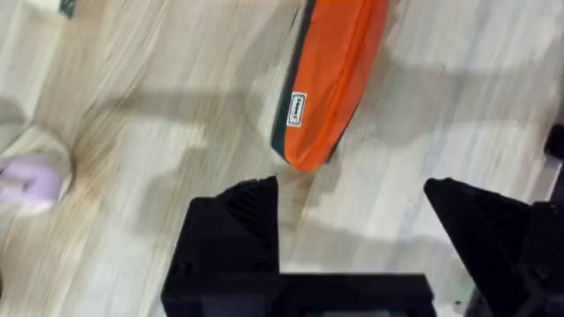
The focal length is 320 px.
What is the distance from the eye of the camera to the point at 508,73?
44.9 cm

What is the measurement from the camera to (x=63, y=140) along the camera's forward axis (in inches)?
13.74

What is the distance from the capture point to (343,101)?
12.65 inches

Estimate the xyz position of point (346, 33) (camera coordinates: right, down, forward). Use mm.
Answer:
(65, -124, 308)

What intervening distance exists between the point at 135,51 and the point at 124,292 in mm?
278

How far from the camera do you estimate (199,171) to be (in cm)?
38.0

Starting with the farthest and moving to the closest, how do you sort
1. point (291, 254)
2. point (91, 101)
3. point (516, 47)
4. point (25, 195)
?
point (516, 47) > point (291, 254) > point (91, 101) > point (25, 195)

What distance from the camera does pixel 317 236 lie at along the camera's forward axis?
41.5 centimetres

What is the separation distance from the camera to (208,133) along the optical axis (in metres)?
0.38

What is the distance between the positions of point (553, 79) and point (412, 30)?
9.26 inches

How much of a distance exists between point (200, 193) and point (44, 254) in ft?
0.60

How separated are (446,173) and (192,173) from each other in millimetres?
339

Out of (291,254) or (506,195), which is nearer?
(291,254)

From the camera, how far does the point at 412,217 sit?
1.439ft

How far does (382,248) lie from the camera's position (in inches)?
17.09

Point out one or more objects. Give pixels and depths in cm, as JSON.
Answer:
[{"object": "bag", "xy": [330, 79], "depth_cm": 32.1}]

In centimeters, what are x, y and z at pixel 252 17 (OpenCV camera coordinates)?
(-3.2, -16.9, 37.6)

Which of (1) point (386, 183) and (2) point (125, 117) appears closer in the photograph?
(2) point (125, 117)
